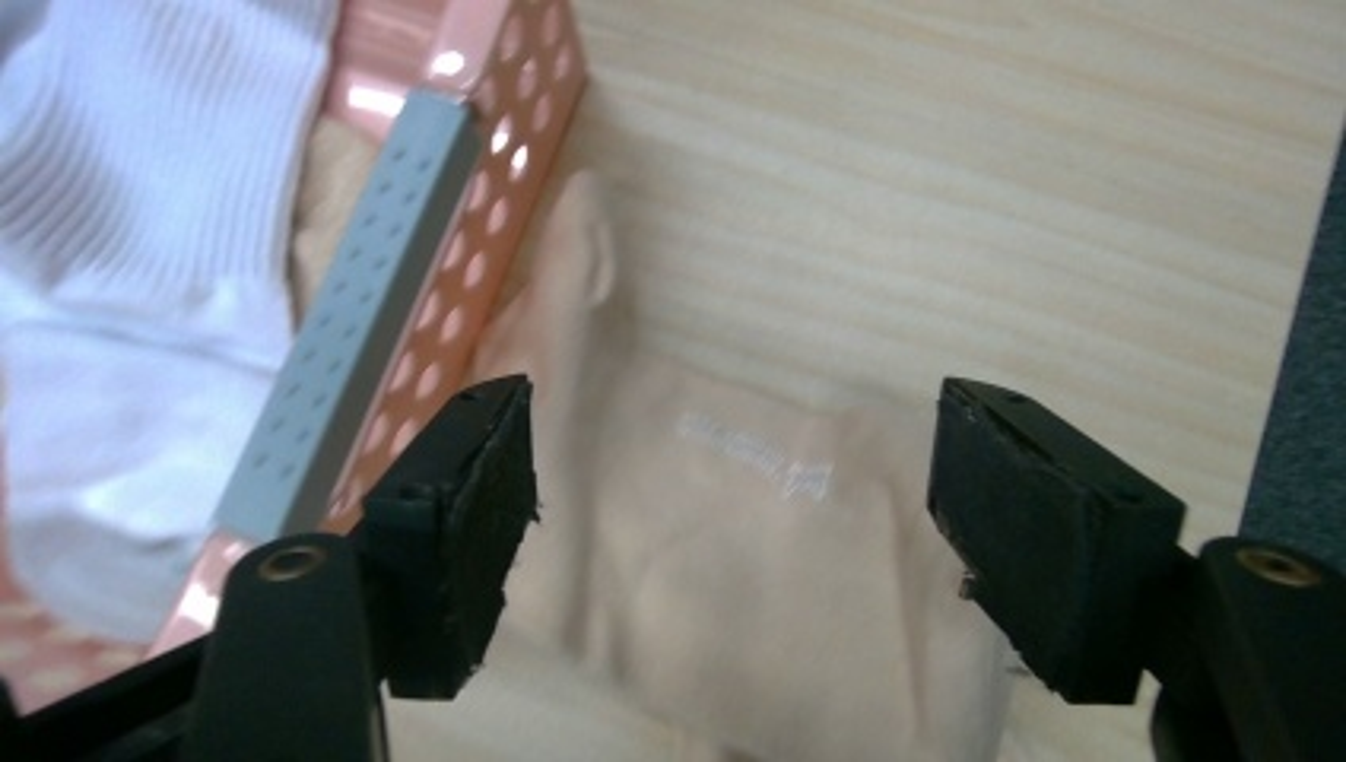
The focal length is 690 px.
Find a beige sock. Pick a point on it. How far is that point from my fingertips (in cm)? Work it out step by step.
Where the fingertips would meet: pixel (726, 420), depth ≈ 11.2 cm
Beige sock: pixel (741, 569), depth ≈ 18.0 cm
Ahead = object depth − fingertip depth = 18.0 − 11.2 = 6.8 cm
Right of the fingertips ≈ 0.9 cm
Down from the fingertips ≈ 4.3 cm
Straight-line distance = √(ahead² + right² + down²) = √(6.8² + 0.9² + 4.3²) = 8.1 cm
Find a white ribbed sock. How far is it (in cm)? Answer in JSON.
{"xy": [157, 87], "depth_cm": 18.8}
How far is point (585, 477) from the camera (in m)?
0.19
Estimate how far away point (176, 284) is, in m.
0.18
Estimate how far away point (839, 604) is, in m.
0.18
